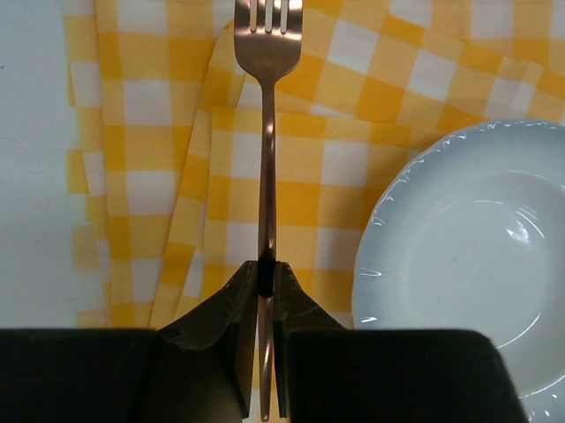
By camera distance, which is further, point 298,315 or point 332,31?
point 332,31

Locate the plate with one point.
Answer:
(468, 256)

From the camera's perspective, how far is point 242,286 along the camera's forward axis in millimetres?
97

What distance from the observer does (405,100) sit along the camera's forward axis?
20.4cm

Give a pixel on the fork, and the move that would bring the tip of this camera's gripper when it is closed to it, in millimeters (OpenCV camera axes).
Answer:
(267, 159), offset (-1, -39, -10)

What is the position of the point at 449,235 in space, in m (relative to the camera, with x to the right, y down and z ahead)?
(0.099, 0.012, 0.207)

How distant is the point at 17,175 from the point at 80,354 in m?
0.215

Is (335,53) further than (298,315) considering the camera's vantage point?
Yes

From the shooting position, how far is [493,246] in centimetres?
21.3

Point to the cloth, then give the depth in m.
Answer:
(371, 79), 0.200 m

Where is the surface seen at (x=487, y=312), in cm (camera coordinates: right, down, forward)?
(12.8, 6.1, 21.7)

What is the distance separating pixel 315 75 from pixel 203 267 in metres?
0.127

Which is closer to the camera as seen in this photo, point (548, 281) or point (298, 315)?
point (298, 315)

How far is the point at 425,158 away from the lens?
0.578 feet

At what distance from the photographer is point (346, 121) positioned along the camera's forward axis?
0.200 metres

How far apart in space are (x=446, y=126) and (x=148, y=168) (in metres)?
0.178

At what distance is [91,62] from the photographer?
0.190m

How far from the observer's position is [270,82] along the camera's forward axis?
0.140 m

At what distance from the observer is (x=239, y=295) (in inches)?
3.56

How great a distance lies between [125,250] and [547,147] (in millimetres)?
241
